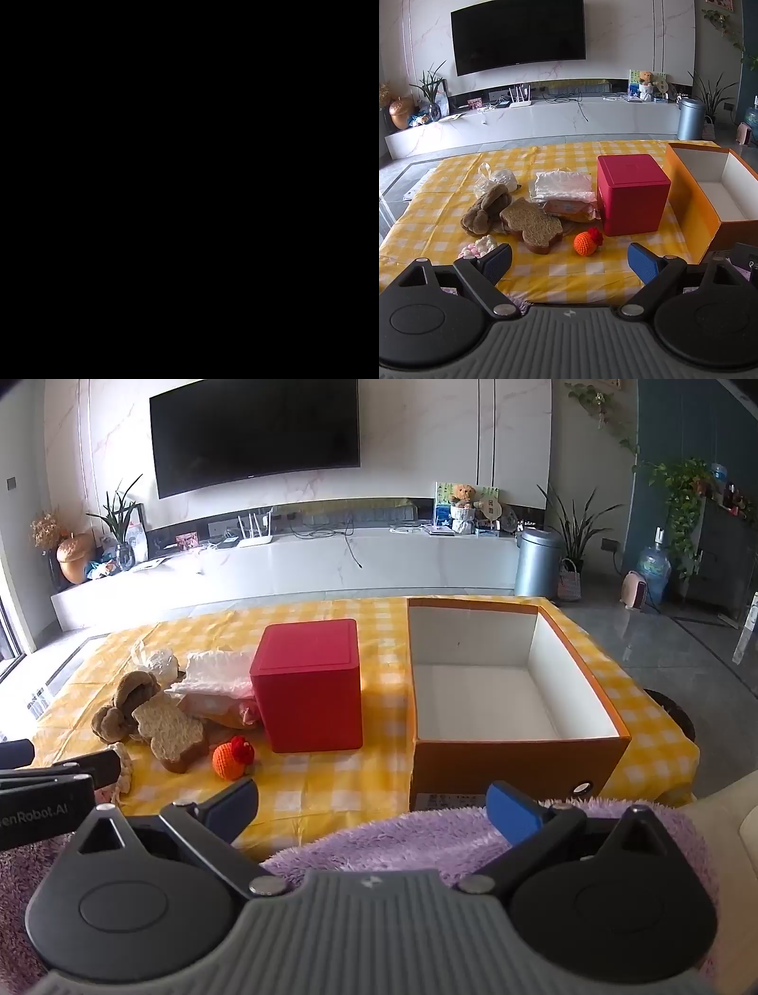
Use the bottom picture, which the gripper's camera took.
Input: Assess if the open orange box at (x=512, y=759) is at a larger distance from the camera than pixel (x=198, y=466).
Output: No
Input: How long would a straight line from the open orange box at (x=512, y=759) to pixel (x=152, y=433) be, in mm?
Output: Around 2346 mm
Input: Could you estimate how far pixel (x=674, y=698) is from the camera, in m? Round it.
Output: Around 1.15 m
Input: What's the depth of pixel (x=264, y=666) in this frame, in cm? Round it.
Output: Around 37 cm
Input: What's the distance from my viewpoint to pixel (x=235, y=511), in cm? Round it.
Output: Around 180 cm
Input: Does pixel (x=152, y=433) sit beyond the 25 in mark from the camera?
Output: Yes
